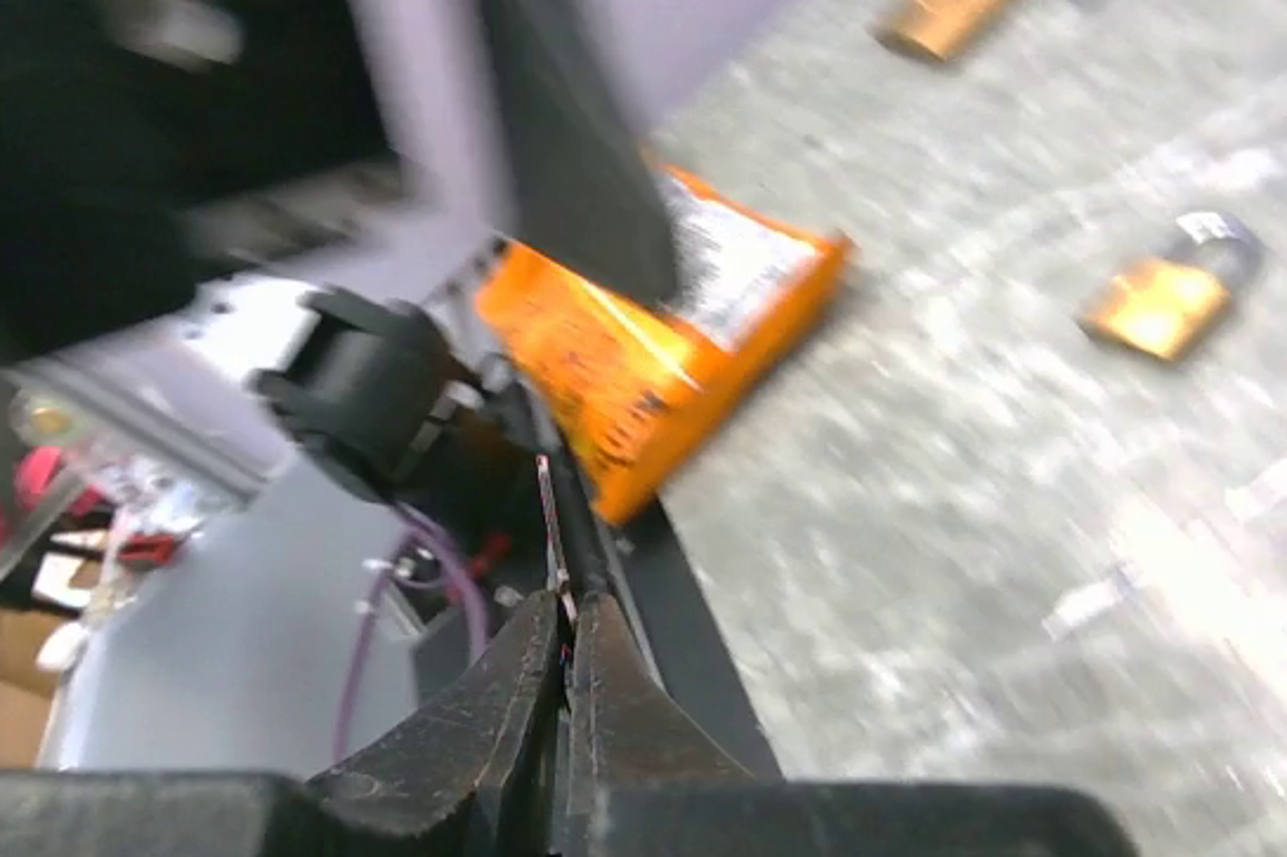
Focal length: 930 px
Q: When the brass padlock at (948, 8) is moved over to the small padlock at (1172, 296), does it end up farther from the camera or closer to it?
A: Closer
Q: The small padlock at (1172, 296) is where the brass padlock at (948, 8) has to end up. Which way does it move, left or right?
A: Right
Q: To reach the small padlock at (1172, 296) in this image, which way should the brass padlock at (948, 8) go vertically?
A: Down
